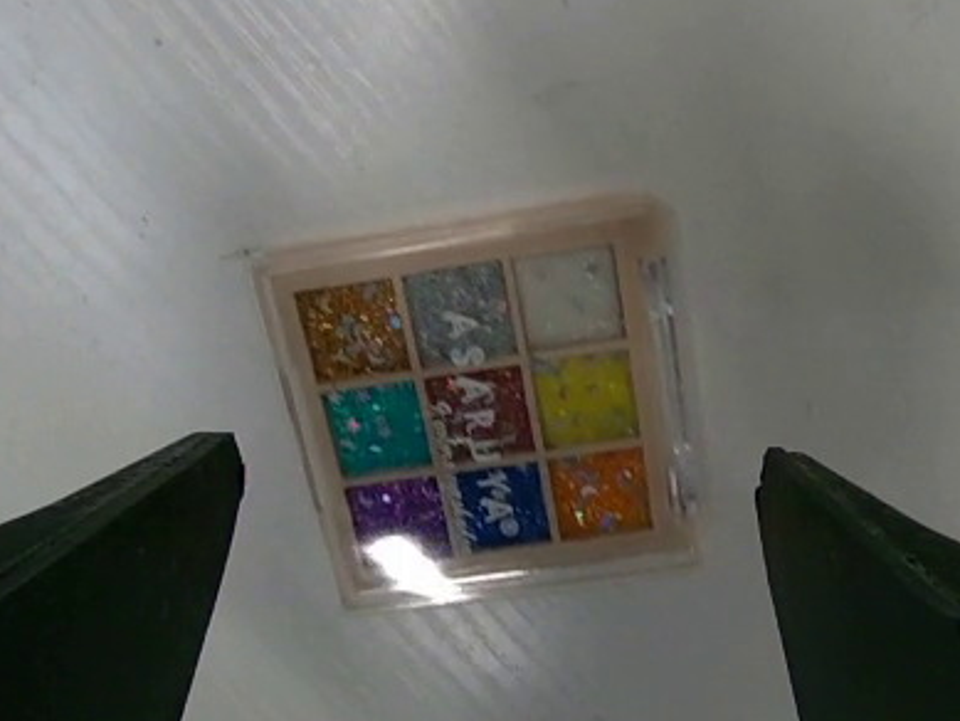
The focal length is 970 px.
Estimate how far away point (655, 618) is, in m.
0.20
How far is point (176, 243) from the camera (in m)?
0.17
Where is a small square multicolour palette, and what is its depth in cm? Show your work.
Pixel: (484, 386)
Opposite edges: (303, 437), (680, 373)
Size in pixels = sqrt((680 - 303)^2 + (437 - 373)^2) = 382 px
True size ≈ 7.2 cm
Distance from the camera = focal length * true size / size in pixels = 970 * 7.2 / 382 = 18.3 cm
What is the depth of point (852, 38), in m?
0.16
